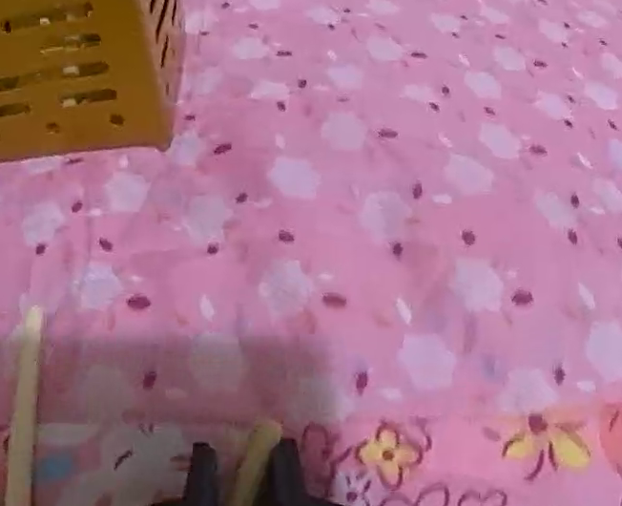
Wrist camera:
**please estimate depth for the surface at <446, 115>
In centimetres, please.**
19.7 cm

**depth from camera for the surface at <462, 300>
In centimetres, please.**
15.2 cm

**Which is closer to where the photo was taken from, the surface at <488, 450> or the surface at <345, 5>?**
the surface at <488, 450>

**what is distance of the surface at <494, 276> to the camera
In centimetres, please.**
15.6 cm

